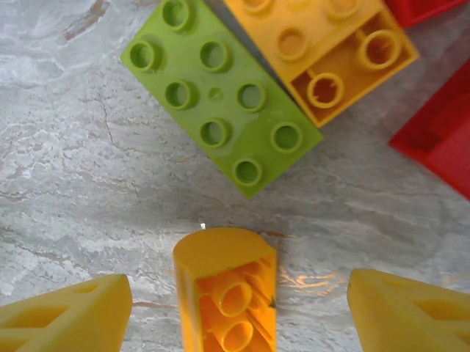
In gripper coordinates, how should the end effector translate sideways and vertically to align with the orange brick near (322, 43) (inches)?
0.9 right; 2.8 up

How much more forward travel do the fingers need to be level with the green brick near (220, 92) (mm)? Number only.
21

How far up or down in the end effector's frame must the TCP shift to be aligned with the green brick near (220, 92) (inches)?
2.3 up

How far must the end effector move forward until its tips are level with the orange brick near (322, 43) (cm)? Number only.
1.6

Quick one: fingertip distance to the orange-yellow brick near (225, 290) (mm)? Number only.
6

